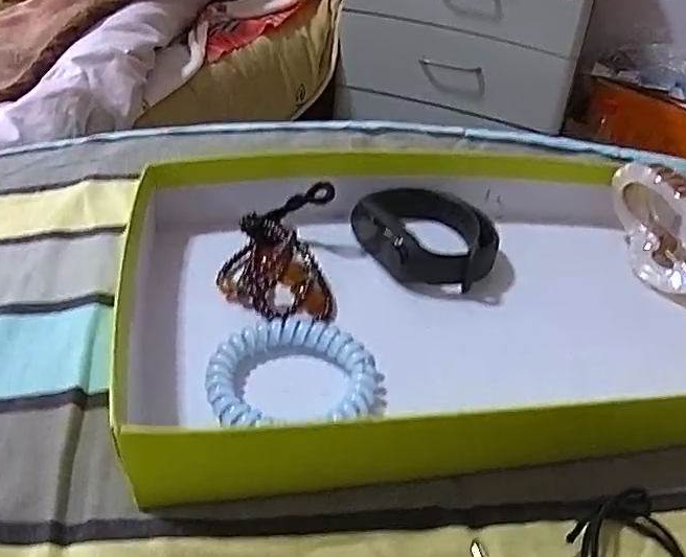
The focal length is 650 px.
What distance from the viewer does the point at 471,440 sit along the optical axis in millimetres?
171

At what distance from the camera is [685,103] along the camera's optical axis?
1136 millimetres

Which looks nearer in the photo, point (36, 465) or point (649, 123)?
point (36, 465)

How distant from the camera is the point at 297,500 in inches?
6.85

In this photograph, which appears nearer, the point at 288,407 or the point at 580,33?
the point at 288,407

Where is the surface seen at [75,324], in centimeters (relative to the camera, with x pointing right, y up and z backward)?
(-10.0, -1.3, -22.8)

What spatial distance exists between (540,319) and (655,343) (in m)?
0.051

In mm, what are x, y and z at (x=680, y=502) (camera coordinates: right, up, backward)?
(112, -69, -182)

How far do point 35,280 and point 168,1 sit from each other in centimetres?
68.1

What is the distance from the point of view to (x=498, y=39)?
37.16 inches

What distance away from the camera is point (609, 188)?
30.8cm

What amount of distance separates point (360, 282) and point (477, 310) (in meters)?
0.047

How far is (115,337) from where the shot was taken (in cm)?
17.8

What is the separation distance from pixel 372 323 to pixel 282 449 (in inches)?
3.31

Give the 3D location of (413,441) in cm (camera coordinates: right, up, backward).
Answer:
(1.9, -4.3, -16.6)

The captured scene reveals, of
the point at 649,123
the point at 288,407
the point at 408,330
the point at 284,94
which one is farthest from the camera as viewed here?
the point at 649,123

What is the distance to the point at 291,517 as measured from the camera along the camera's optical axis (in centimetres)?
17.0

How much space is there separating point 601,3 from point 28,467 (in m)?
1.398

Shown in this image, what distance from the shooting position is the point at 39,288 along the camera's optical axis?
245 millimetres

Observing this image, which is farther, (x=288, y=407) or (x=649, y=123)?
(x=649, y=123)

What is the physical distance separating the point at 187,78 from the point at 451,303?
66.0 centimetres

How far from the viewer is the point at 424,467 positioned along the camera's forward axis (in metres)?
0.176

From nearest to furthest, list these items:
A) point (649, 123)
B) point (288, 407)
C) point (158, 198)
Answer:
point (288, 407) < point (158, 198) < point (649, 123)
